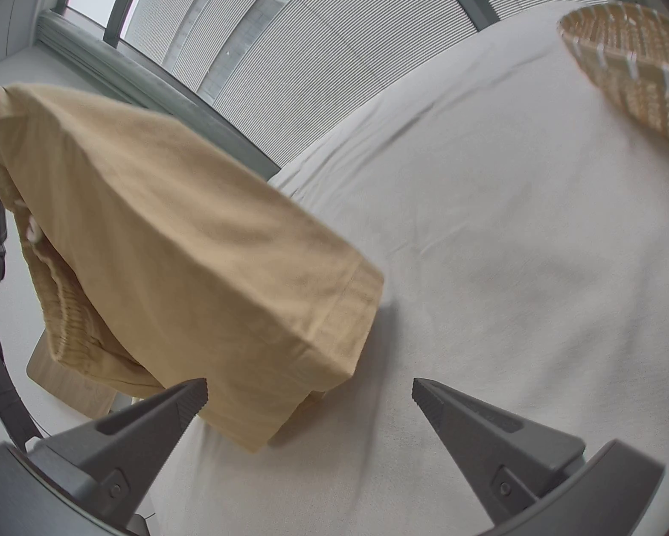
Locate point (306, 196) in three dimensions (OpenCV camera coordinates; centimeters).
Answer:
(-6.4, -17.0, 50.7)

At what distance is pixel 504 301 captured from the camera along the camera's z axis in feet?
0.38

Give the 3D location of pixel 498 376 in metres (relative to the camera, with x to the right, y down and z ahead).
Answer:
(0.089, 0.056, 0.097)

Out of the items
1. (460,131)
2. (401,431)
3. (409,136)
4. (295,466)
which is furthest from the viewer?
(409,136)

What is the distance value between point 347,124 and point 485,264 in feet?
2.78

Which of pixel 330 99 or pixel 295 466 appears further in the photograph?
pixel 330 99

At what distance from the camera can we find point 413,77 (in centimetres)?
61.8

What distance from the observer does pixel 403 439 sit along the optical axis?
0.356ft

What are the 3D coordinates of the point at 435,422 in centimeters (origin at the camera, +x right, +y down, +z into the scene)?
(4.3, 6.2, 7.6)

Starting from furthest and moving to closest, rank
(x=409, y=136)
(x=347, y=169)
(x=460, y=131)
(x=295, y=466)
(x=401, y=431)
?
1. (x=347, y=169)
2. (x=409, y=136)
3. (x=460, y=131)
4. (x=295, y=466)
5. (x=401, y=431)

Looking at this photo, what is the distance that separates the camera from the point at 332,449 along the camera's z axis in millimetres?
131

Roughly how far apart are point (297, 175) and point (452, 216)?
0.71 metres

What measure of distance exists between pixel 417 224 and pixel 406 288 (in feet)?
0.23

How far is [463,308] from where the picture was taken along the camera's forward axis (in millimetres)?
134

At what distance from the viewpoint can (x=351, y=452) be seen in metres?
0.12

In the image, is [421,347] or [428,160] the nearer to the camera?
[421,347]

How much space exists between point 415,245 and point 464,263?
0.170ft

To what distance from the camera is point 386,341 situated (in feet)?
0.53

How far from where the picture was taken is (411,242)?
20.0cm

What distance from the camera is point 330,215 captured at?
0.35 m

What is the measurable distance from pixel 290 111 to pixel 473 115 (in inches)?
45.63

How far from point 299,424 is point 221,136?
1.43 m
